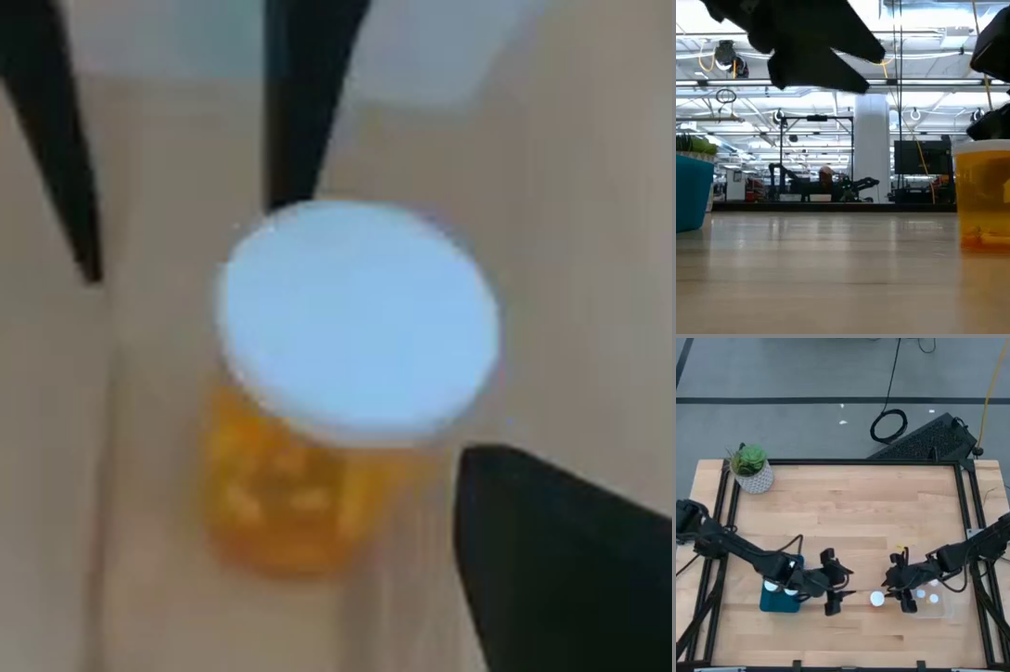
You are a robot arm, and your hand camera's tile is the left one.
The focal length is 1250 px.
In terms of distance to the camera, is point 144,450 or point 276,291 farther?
point 144,450

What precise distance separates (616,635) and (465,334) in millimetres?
123

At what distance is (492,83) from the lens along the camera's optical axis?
1.130 feet

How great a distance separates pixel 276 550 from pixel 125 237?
0.284 ft

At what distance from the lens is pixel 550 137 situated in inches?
13.27

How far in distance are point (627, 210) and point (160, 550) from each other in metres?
0.150

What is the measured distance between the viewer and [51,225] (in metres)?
0.285

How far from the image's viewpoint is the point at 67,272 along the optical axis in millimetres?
278

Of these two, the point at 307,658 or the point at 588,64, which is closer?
the point at 307,658

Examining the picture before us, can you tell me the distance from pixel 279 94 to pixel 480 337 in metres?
0.054

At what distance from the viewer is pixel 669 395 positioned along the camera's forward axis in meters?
0.297

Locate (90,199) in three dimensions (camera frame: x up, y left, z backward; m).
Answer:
(0.025, 0.044, -0.223)

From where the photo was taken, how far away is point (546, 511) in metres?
0.097

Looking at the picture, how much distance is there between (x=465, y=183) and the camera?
1.052 feet

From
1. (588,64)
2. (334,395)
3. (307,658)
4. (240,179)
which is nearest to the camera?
(334,395)

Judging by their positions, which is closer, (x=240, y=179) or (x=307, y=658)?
(x=307, y=658)

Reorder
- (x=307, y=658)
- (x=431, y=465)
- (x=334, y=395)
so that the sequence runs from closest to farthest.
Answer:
(x=334, y=395), (x=307, y=658), (x=431, y=465)

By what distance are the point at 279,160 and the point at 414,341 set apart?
4.3 cm

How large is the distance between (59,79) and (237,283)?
4.8cm

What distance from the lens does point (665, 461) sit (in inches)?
11.28

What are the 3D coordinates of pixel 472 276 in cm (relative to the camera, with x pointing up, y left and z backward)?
(1.0, -2.1, -21.7)

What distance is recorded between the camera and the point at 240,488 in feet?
0.762

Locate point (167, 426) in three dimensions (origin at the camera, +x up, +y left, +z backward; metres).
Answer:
(-0.019, 0.036, -0.262)
